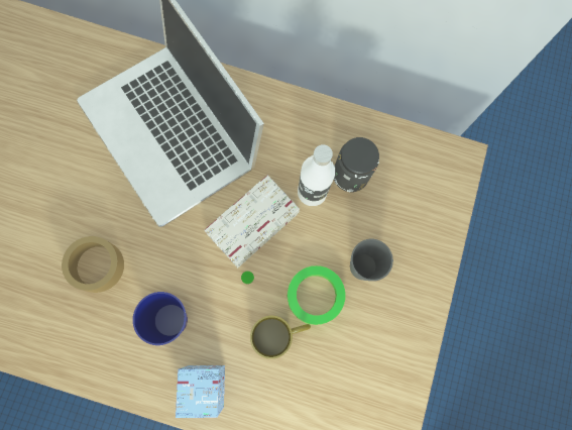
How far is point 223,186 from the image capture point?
3.503ft

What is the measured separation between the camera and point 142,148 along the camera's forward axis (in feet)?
3.542

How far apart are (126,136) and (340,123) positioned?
433mm

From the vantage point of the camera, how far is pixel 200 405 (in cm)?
87.0

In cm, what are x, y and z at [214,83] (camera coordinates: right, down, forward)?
(-12.9, -23.8, 97.7)

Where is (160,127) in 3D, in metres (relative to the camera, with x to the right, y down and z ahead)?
(-0.251, -0.175, 1.089)

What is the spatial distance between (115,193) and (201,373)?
0.406 metres

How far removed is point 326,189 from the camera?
97.0 centimetres

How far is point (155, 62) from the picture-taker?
1.121 meters

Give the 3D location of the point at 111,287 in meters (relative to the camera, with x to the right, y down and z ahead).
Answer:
(-0.328, 0.135, 1.027)

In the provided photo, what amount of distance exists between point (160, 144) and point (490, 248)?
4.195ft

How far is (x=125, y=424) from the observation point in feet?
5.651

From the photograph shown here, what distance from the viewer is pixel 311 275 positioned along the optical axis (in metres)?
1.021

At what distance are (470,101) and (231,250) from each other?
2.208ft

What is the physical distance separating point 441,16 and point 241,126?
42.7 cm

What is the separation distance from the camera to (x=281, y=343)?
1.012 m

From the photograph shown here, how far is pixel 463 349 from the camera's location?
5.902ft

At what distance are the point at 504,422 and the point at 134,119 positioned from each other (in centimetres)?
149.2
